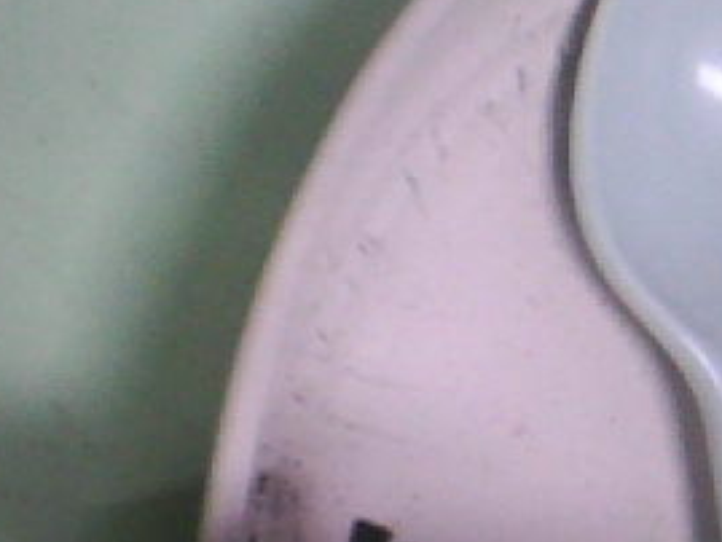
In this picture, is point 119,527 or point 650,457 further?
point 650,457

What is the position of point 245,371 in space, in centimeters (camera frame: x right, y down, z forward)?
(-1.1, 1.0, 12.4)

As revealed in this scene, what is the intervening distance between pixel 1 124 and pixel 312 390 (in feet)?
0.14

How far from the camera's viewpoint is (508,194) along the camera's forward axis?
0.16 metres

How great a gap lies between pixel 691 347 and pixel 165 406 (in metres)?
0.07

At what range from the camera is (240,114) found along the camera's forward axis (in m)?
0.15

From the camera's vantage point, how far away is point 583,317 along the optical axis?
166 mm

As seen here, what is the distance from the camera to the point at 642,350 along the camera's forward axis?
0.17 m

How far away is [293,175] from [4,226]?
35 mm

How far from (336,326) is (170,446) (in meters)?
0.02

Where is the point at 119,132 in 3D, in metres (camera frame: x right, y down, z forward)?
(-0.026, -0.015, 0.140)

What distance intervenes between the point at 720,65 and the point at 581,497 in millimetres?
57

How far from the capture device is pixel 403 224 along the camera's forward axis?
0.15 meters

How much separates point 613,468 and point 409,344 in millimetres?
34

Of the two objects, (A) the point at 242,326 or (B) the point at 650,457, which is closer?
(A) the point at 242,326

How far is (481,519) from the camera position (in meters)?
0.15

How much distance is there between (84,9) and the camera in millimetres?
140

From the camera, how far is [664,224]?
16.8cm

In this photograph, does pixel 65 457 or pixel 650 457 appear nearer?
pixel 65 457

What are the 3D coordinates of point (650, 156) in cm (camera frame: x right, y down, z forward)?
(3.5, -1.4, 16.7)

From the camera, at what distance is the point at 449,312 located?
15.4 cm
